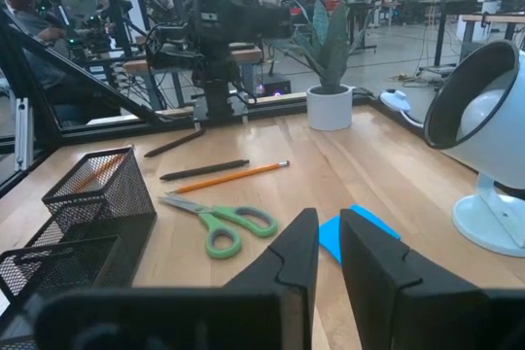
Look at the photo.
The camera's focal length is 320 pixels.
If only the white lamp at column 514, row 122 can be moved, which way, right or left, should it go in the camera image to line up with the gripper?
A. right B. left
B. left
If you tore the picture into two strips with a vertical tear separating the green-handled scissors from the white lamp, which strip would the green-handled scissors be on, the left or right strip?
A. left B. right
A. left
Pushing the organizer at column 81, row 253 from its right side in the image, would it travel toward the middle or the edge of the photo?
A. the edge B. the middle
A. the edge
